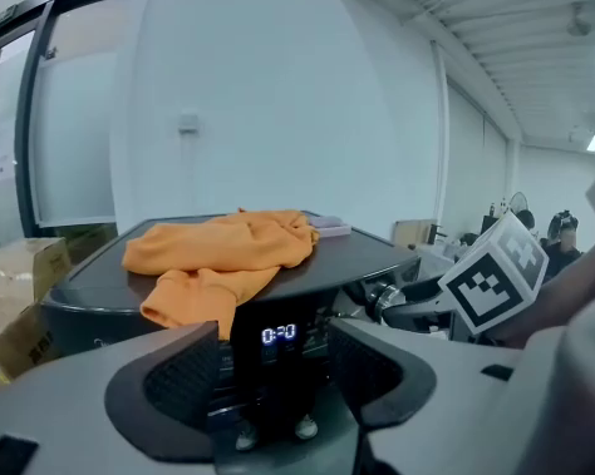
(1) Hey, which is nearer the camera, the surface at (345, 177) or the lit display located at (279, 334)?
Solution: lit display located at (279, 334)
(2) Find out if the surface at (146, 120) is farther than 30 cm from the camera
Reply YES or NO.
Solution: YES.
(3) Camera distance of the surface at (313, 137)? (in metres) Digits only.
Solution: 0.960
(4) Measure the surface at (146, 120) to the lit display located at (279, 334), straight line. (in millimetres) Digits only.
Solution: 1009
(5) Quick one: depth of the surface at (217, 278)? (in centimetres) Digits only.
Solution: 17.5
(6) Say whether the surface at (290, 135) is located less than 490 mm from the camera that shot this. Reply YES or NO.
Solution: NO.
